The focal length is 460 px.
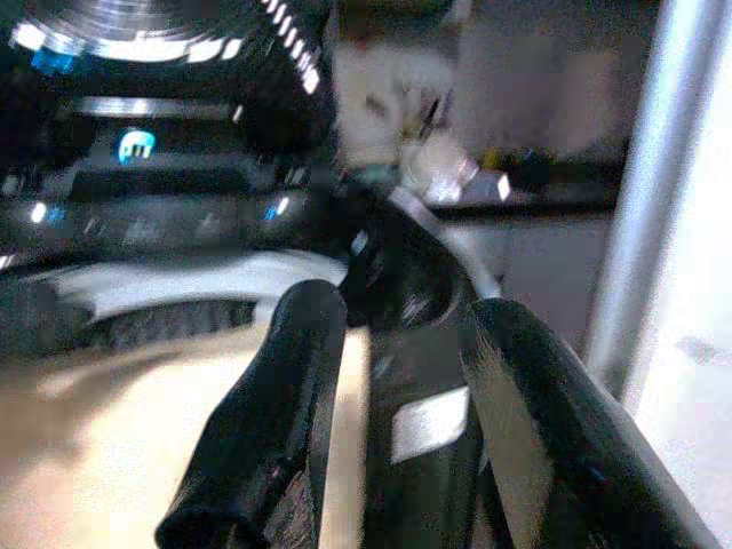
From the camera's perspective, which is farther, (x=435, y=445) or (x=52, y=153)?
(x=52, y=153)

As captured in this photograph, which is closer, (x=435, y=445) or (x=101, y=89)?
(x=435, y=445)

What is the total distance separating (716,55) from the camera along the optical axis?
0.823 ft

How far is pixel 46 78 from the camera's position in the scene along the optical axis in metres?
0.54

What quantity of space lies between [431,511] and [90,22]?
2.037 feet

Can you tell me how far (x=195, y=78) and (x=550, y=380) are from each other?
23.99 inches

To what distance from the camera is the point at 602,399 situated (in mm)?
67

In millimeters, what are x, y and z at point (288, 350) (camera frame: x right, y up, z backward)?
(-12, -13, -73)

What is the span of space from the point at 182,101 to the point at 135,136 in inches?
3.11

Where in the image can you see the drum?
[173, 285]

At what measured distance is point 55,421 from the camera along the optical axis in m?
0.27

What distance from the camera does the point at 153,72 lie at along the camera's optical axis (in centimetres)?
56.1

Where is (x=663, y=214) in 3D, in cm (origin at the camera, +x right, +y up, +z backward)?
(18.9, 3.3, -28.8)

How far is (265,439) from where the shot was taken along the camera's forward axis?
0.06 meters

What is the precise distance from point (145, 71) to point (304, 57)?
19.4cm

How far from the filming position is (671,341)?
0.29 m

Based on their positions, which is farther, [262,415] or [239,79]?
[239,79]

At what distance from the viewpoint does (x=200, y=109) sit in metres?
0.59
